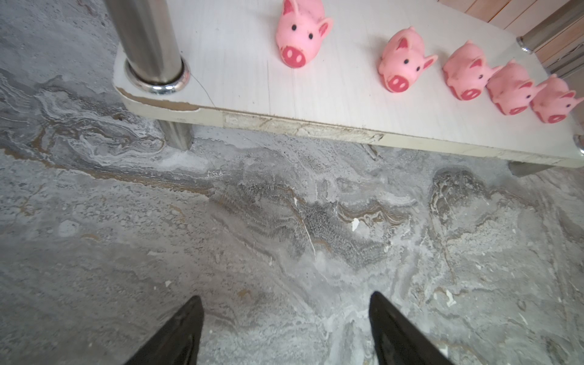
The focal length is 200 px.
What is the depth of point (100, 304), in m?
0.123
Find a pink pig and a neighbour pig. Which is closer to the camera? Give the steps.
Pink pig: at (305, 27), depth ≈ 12.4 cm
Neighbour pig: at (512, 88), depth ≈ 19.9 cm
Depths: 12.4 < 19.9
Answer: pink pig
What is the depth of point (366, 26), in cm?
18.7
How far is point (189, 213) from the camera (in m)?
0.154
